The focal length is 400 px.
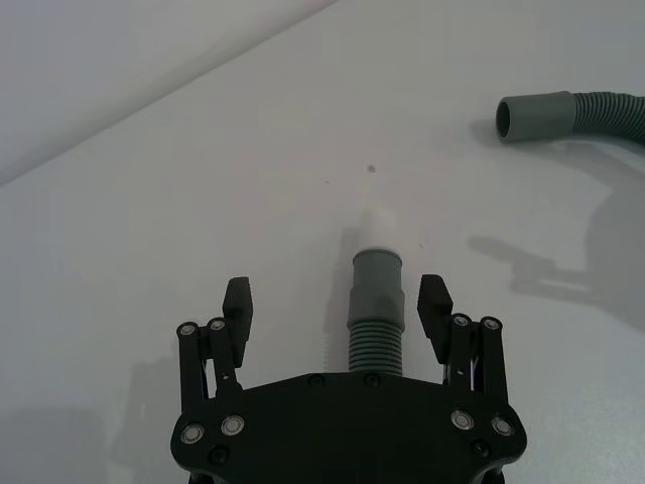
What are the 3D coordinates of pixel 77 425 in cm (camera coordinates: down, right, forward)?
(9.3, -12.6, 20.2)

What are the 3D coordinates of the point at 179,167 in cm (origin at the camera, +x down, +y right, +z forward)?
(-5.6, -10.4, 29.1)

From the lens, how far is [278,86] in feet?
1.07

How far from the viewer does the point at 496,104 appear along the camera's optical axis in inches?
11.60

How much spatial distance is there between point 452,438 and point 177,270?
0.20m

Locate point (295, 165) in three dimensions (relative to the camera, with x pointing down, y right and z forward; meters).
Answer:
(-0.055, -0.018, 0.281)

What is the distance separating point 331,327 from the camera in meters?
0.22

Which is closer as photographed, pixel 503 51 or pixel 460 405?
pixel 460 405

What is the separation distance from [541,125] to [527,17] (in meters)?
0.16

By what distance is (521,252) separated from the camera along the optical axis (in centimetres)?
22.3

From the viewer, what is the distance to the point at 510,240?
0.23 m

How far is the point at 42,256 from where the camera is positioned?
255mm

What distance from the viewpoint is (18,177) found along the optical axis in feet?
0.95

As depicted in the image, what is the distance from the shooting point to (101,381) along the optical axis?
214mm

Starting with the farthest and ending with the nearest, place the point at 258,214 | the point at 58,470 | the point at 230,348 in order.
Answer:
1. the point at 258,214
2. the point at 58,470
3. the point at 230,348

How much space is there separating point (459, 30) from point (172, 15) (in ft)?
0.79

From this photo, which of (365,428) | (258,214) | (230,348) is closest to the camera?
(365,428)

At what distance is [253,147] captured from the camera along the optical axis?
11.59 inches

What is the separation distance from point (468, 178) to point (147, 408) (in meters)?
0.23

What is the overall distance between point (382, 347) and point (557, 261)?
0.12 meters

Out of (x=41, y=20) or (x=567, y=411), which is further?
(x=41, y=20)

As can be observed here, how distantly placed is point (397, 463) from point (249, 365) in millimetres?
134

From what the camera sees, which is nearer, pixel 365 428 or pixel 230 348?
pixel 365 428
